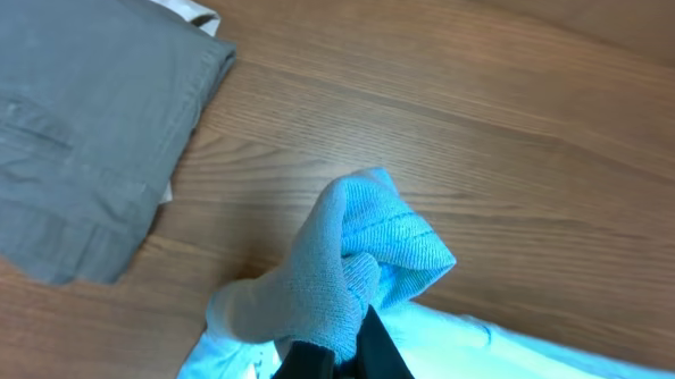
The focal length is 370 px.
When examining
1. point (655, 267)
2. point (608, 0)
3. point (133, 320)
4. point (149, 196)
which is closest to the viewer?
point (149, 196)

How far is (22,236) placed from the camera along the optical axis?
1.052 ft

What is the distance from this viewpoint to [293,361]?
6.3cm

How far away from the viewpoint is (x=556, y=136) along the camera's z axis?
48.5cm

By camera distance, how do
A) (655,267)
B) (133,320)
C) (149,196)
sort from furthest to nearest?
1. (655,267)
2. (133,320)
3. (149,196)

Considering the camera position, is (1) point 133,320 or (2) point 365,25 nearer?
(1) point 133,320

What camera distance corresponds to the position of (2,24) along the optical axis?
330 mm

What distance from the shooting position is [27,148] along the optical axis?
32.7cm

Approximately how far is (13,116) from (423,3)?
450mm

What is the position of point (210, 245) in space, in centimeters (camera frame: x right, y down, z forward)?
(-13.8, 6.1, 40.5)

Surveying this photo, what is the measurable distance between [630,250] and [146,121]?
617 mm

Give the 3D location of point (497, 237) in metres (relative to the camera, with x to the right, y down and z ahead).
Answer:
(0.202, 0.061, 0.460)

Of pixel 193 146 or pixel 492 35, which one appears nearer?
pixel 193 146

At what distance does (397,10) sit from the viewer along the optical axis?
45.8 centimetres

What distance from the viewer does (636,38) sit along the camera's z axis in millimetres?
476

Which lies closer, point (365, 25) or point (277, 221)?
point (277, 221)

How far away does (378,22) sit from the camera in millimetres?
453

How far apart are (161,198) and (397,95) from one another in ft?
0.94

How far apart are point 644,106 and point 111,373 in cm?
75.2

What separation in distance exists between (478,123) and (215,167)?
326 millimetres

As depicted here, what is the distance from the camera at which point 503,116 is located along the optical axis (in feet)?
1.55

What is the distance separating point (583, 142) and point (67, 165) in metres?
0.60

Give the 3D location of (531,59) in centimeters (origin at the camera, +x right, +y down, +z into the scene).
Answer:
(26.1, -17.5, 48.6)
